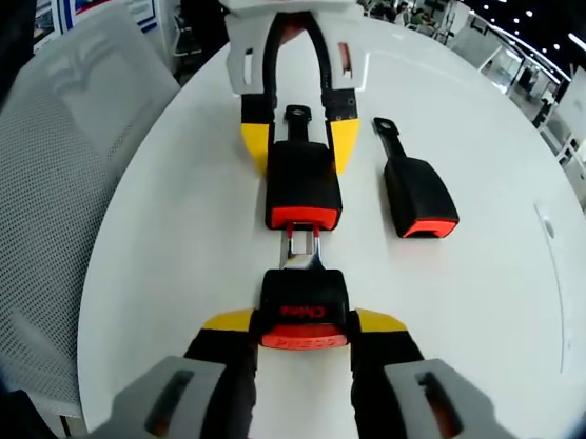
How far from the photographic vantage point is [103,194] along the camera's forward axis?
17.8 centimetres

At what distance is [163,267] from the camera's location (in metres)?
0.14

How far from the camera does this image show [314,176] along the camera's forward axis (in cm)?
15.0

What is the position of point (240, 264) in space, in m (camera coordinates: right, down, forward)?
(-0.035, 0.031, 0.146)

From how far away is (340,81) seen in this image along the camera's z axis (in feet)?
0.41

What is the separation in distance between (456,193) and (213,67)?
406 millimetres

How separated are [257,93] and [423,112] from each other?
0.27 m

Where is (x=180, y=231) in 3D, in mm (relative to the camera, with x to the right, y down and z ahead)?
(-85, 9, 155)

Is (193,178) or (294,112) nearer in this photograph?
(193,178)

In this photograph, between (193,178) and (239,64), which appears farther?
(193,178)

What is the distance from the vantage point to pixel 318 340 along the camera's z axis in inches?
3.95

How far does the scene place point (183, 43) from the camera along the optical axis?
110.6cm

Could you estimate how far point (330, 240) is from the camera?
0.16 meters

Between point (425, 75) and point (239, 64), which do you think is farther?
point (425, 75)

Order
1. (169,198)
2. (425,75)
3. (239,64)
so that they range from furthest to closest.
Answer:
(425,75)
(169,198)
(239,64)

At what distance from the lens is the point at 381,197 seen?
179 mm

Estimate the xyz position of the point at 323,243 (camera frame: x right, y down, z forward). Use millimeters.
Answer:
(21, 17, 156)

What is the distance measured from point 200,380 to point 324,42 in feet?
0.60

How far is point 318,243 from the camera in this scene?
14.9 cm

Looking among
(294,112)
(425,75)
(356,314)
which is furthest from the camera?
(425,75)

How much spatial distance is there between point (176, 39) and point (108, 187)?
5.714 ft

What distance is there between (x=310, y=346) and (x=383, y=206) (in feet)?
0.41

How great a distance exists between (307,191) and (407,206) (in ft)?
0.24
